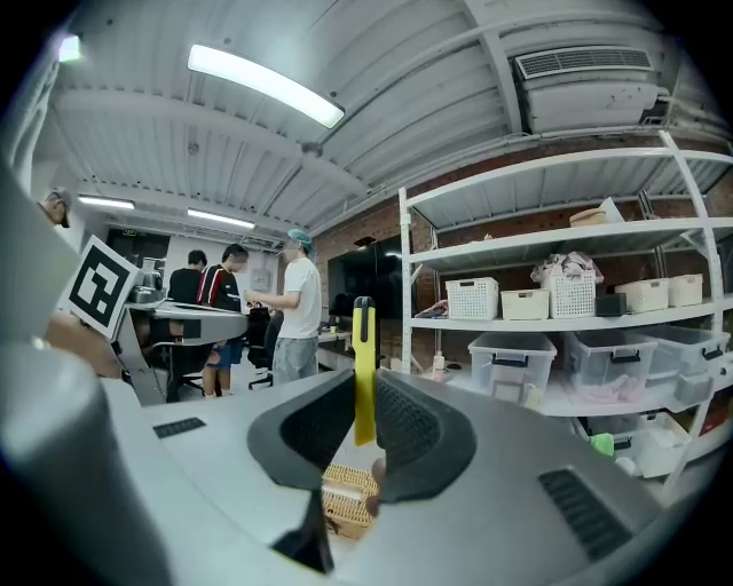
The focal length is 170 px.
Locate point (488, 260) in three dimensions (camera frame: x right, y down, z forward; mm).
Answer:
(838, -214, 1059)

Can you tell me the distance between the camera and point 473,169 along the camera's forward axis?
1.406 m

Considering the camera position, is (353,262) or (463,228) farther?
(353,262)

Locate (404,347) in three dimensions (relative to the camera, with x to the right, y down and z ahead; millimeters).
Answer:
(246, 375, 1112)

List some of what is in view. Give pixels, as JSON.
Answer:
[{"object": "utility knife", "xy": [362, 367]}]

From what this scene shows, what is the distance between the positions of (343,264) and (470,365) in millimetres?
1638

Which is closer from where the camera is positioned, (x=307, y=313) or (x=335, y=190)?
(x=307, y=313)

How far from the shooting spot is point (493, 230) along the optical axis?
1277mm

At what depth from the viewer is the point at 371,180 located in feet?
7.592

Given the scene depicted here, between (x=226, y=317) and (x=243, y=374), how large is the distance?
3013 mm

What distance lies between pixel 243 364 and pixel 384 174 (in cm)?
388.3

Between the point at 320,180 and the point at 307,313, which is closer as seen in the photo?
the point at 307,313

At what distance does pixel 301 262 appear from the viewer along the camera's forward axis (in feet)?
3.963

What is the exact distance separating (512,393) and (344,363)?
7.194ft

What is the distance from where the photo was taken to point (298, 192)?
2.554 metres

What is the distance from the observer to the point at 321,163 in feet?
5.880

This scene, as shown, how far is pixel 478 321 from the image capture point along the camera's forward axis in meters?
0.814

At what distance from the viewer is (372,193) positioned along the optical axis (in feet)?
7.301
